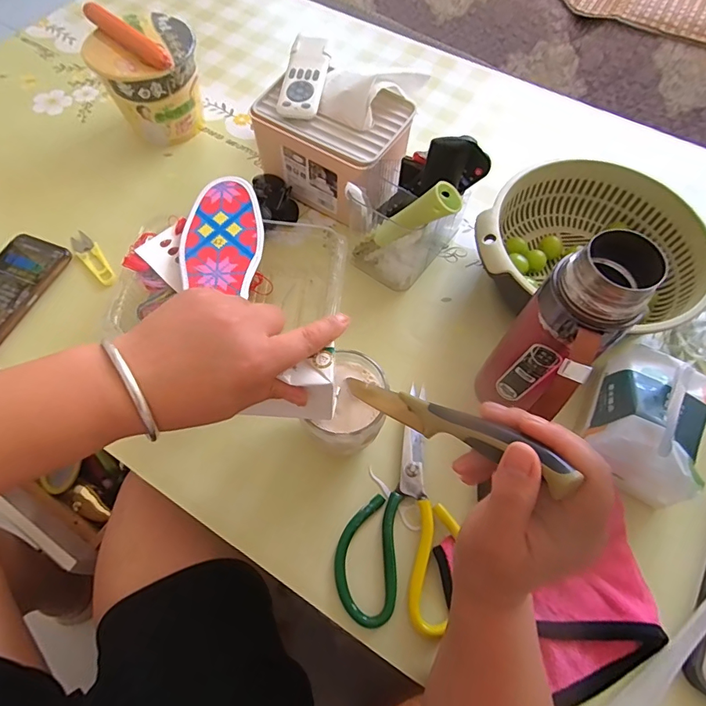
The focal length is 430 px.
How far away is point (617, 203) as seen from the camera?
0.517m

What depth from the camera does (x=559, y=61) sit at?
975mm

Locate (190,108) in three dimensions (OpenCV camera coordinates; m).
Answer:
(-0.218, -0.329, 0.583)

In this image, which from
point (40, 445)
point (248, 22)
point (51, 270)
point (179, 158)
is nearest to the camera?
point (40, 445)

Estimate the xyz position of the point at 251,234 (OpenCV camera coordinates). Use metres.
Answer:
(-0.108, -0.127, 0.462)

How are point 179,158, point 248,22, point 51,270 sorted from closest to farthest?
point 51,270
point 179,158
point 248,22

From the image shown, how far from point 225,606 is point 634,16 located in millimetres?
1280

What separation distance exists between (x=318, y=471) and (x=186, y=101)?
1.662 ft

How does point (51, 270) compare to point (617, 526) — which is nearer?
point (617, 526)

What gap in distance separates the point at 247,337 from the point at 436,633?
27.1cm

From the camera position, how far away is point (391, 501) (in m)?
0.395

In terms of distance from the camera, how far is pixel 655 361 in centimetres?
40.2

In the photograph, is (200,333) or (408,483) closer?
(200,333)

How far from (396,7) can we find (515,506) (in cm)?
127.1

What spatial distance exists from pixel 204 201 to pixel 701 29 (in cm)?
105.3

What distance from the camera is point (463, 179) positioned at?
1.433 feet

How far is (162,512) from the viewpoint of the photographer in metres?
0.459

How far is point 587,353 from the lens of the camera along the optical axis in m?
0.271

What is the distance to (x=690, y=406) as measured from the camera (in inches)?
14.71

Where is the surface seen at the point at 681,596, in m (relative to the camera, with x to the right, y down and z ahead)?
(0.276, 0.205, 0.365)

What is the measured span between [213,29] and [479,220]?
0.613 metres

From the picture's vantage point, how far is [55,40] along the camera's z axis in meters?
0.713

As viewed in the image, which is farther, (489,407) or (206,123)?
(206,123)
